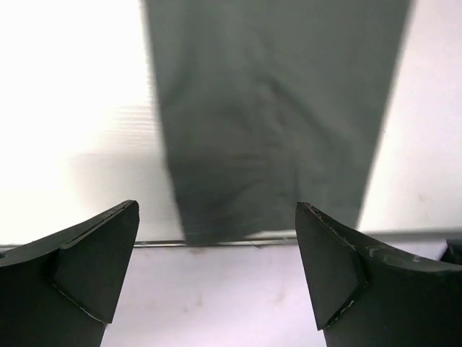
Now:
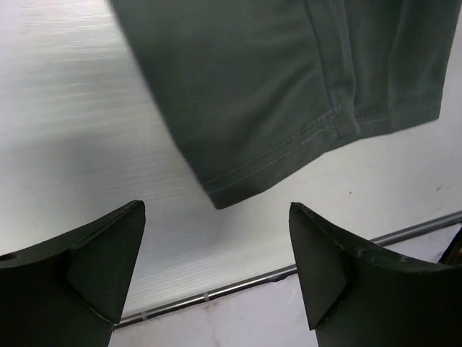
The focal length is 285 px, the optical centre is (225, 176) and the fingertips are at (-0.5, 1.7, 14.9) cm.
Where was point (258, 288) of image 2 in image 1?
[241, 248]
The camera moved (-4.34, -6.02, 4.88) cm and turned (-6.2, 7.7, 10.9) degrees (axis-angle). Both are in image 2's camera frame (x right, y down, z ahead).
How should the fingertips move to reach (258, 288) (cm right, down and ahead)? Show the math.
In image 1: (241, 248)
Lens distortion: small
Corrected for the turn = (241, 248) rotated by (6.2, -7.7, -10.9) degrees = (213, 215)
Disparity in y = 215 - 288 = -73 px
Pixels from centre = 215 - 176 = 39 px
Depth = (focal length * move down - pixels from centre * move ahead) / disparity = (285 * (-6.02) - 39 * 4.88) / (-73) = (-1715.7 - 190.32) / (-73) = -1906.02 / (-73) = 26.1 cm
Right of the camera = (x - centre x) * depth / focal length = (258 - 225) * 26.1 / 285 = 3.0 cm
Down from the camera = (y - centre y) * depth / focal length = (288 - 176) * 26.1 / 285 = 10.3 cm
From the fingertips = (right, down, depth) - fingertips = (3.0, 10.3, 26.1) - (-0.5, 1.7, 14.9) = (3.5, 8.6, 11.2) cm
Is that point where the fingertips would close? no
